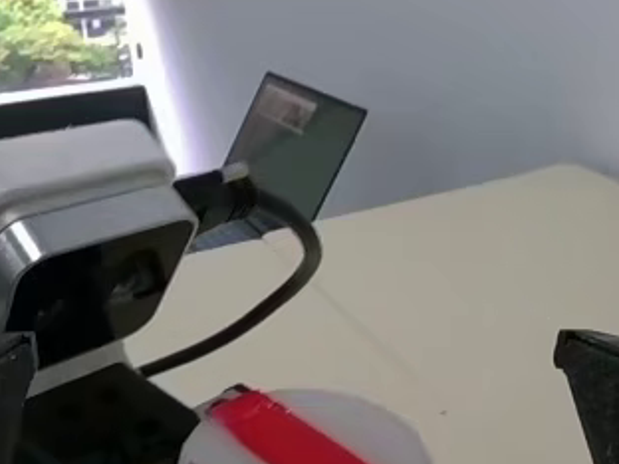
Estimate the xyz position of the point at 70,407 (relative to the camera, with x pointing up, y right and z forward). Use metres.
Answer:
(-0.040, -0.054, 0.171)

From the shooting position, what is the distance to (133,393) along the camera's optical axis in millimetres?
181

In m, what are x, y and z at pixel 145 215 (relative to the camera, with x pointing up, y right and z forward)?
(0.003, -0.032, 0.152)

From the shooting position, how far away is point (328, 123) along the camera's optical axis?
1.13m

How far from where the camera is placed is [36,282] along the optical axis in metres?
0.14

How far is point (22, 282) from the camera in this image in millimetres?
138

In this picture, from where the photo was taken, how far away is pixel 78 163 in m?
0.15

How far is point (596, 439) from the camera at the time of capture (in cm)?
10.0

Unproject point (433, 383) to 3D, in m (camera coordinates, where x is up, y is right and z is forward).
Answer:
(-0.106, 0.085, 0.549)

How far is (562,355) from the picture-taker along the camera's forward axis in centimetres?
11.0

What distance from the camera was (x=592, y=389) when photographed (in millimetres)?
101

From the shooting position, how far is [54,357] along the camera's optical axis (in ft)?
0.55
